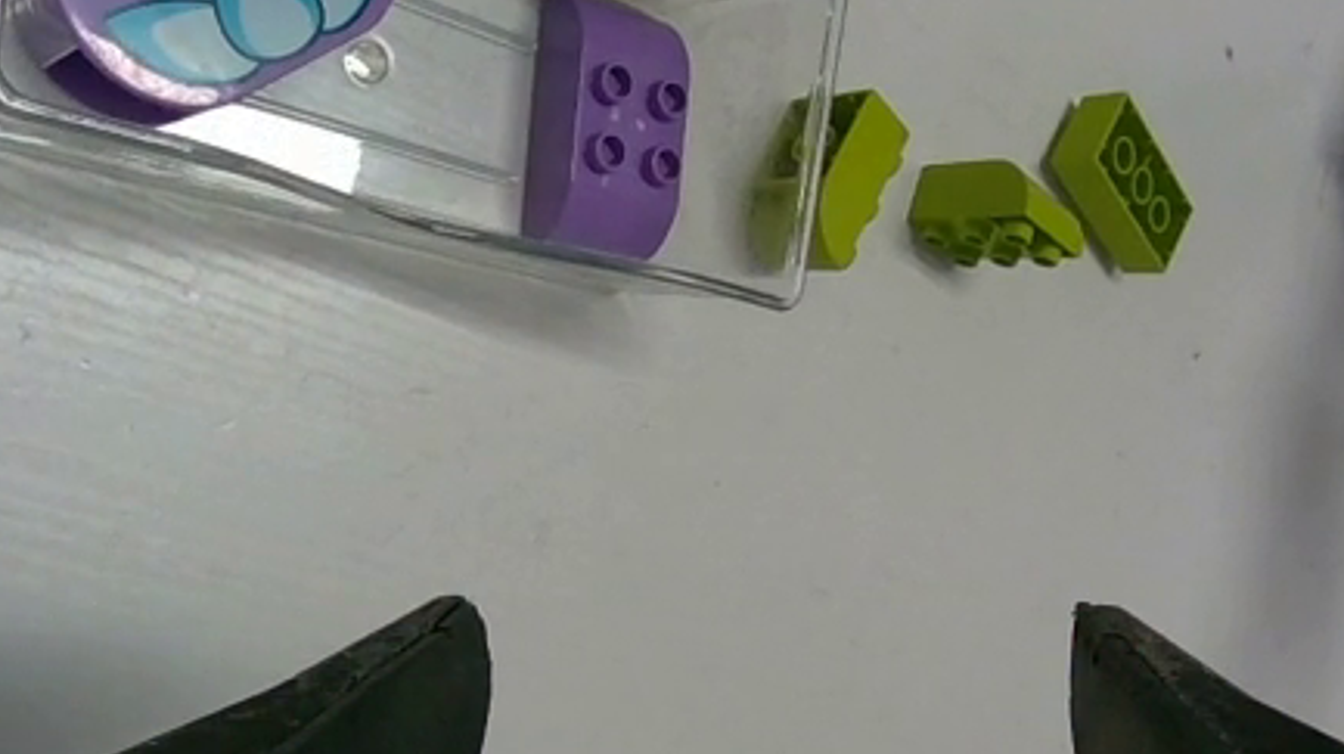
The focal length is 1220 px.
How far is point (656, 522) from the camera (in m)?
0.338
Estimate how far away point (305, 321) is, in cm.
26.5
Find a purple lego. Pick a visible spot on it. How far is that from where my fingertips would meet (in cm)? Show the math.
Where the fingertips would meet: at (773, 630), depth ~ 14.9 cm
Purple lego: at (609, 110), depth ~ 28.6 cm
Forward = object depth - fingertip depth = 28.6 - 14.9 = 13.7 cm
Right of the fingertips ~ -4.4 cm
Down from the fingertips ~ -10.7 cm
Total distance = sqrt(forward**2 + right**2 + down**2) = sqrt(13.7**2 + (-4.4)**2 + (-10.7)**2) = 17.9 cm
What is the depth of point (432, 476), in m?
0.291
